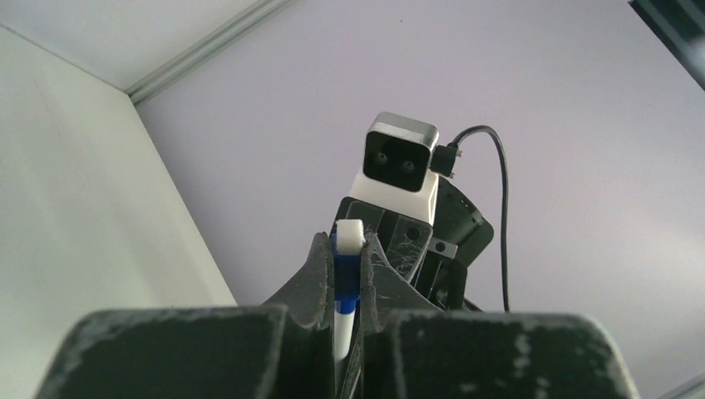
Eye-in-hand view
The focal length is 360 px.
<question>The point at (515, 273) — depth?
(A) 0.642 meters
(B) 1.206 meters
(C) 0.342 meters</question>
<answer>A</answer>
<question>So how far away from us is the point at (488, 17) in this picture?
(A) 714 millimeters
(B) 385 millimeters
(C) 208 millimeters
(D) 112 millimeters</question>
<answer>A</answer>
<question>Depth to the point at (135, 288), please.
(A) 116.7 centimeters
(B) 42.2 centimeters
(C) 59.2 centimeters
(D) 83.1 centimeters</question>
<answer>B</answer>
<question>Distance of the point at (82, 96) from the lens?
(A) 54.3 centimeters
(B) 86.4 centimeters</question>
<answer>A</answer>
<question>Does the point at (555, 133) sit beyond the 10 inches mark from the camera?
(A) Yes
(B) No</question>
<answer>A</answer>
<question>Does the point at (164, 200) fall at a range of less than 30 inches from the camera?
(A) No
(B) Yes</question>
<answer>B</answer>
